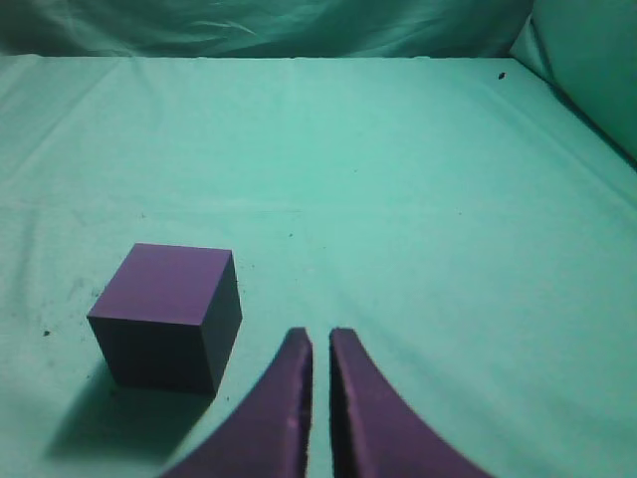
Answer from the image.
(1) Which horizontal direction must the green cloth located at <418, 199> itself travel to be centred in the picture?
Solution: left
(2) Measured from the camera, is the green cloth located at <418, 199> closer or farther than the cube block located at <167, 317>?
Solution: farther
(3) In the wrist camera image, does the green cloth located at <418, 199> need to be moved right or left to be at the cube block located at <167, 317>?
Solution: left
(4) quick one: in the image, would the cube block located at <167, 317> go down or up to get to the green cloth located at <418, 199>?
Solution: up
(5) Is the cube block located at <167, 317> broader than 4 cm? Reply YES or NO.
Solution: YES
